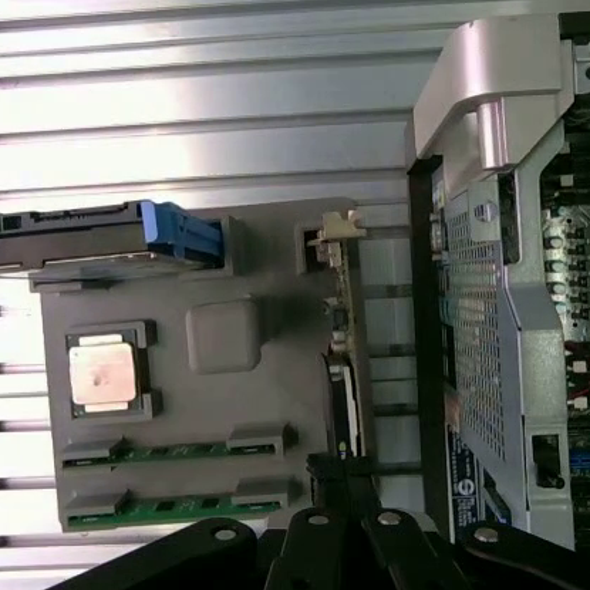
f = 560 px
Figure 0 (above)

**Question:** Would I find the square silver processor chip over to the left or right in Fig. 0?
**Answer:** left

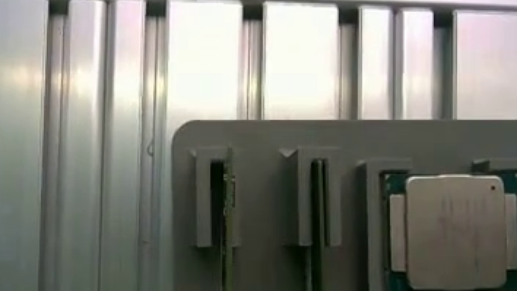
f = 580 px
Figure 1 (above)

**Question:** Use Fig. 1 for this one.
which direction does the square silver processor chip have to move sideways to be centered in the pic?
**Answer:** left

